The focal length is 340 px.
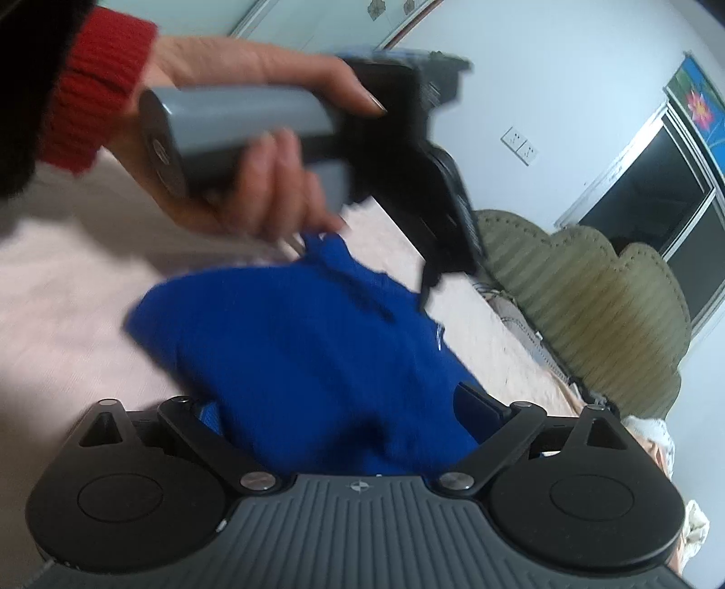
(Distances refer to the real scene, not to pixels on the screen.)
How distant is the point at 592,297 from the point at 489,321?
111.4cm

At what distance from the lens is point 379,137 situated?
0.167 meters

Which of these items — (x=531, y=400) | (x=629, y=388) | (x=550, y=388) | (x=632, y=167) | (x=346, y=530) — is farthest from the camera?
(x=629, y=388)

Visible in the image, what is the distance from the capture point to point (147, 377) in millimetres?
112

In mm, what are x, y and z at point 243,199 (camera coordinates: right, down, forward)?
(-47, -42, 126)

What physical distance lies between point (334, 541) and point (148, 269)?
6.15 inches

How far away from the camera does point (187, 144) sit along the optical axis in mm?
97

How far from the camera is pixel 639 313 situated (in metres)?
1.262

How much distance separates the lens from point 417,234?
21.0 centimetres

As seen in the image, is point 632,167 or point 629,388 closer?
point 632,167

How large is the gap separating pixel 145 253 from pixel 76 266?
0.043 m

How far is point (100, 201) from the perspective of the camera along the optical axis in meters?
0.146

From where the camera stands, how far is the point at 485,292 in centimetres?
138.3

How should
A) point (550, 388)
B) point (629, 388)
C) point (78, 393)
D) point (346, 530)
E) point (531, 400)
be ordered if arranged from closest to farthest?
point (346, 530) → point (78, 393) → point (531, 400) → point (550, 388) → point (629, 388)

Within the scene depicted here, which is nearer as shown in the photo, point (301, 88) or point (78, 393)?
point (78, 393)

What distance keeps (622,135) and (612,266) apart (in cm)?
66.4

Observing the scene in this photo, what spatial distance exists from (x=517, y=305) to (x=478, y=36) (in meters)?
1.304

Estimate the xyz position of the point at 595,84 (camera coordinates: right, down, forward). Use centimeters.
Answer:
(113.2, -105.5, 105.6)

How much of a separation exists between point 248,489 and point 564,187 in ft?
5.419

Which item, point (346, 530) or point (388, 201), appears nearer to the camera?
point (346, 530)

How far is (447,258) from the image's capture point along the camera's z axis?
21.1 centimetres

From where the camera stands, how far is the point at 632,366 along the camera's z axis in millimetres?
1344

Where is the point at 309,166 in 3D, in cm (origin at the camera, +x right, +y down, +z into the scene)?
(-2.4, -6.4, 14.9)
